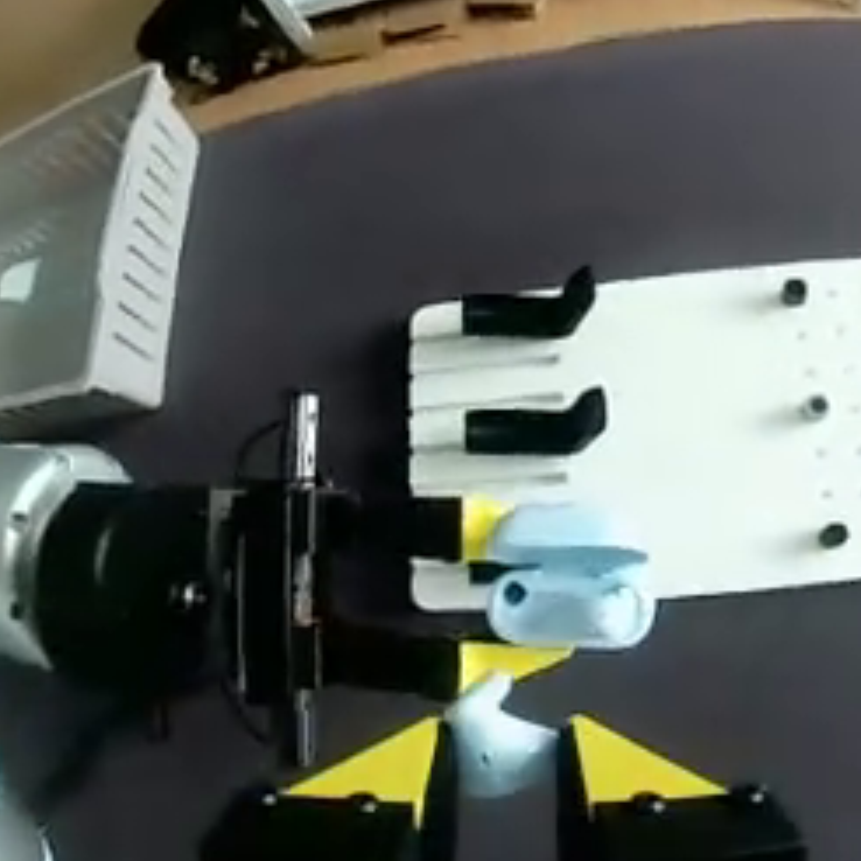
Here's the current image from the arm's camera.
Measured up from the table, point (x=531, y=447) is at 22 mm.
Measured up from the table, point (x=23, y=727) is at 0 mm.
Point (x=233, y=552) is 132 mm above the table.
